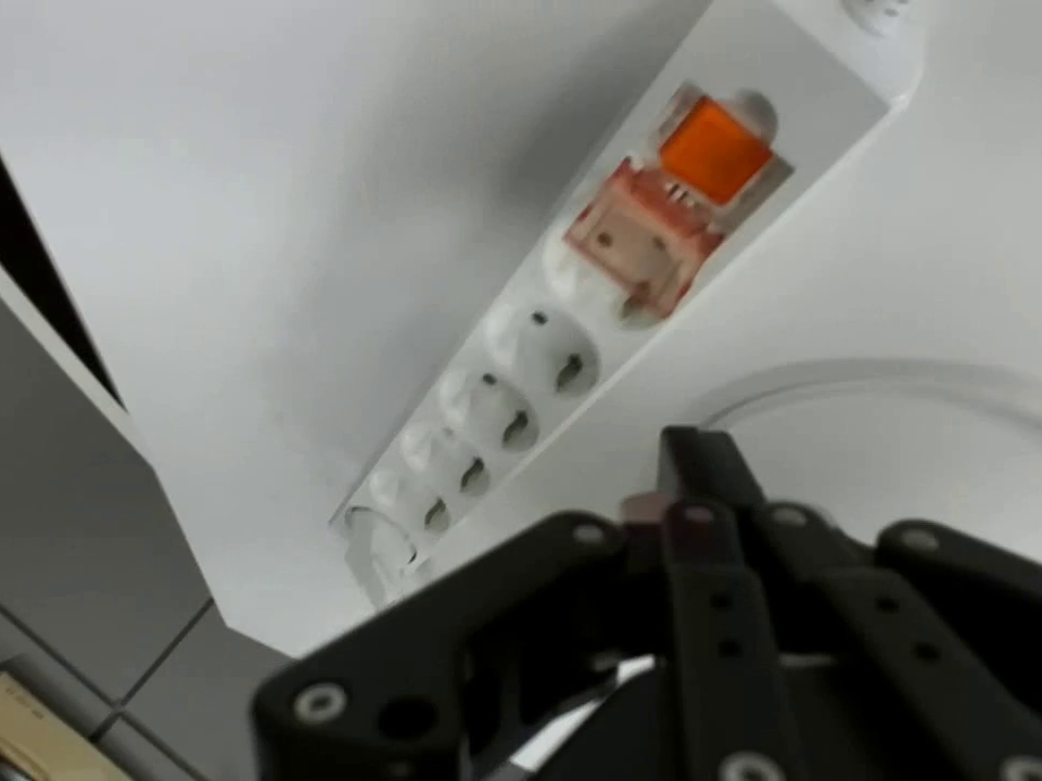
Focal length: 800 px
In reality, the glowing orange switch is 2.1 cm wide.
Checking the cardboard box located at [0, 717] against the glowing orange switch, the farther from the camera turns out to be the cardboard box.
The white power strip lies at roughly 16.7 cm from the camera.
